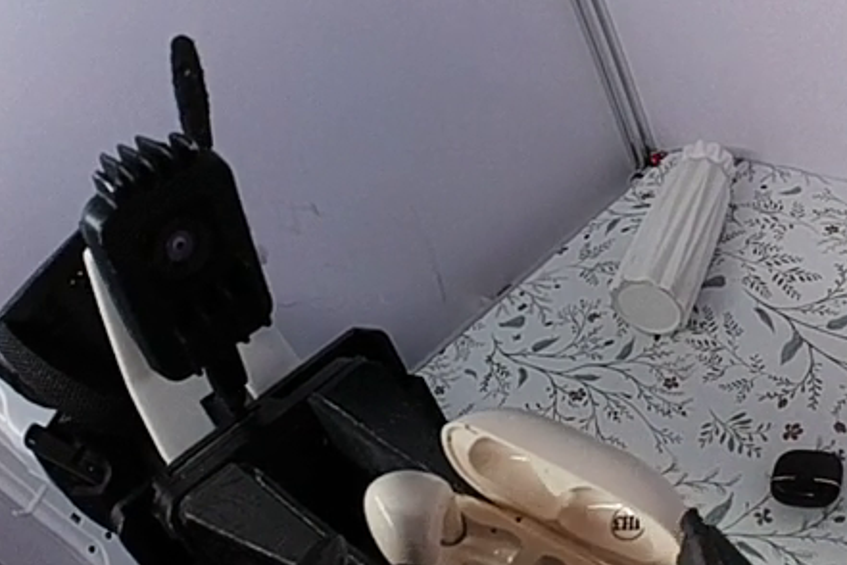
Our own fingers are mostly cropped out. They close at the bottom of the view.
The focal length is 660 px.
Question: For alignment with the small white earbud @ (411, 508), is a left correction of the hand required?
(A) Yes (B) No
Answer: A

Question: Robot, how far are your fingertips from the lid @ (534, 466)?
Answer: 21 mm

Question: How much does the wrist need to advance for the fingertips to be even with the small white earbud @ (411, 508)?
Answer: 9 mm

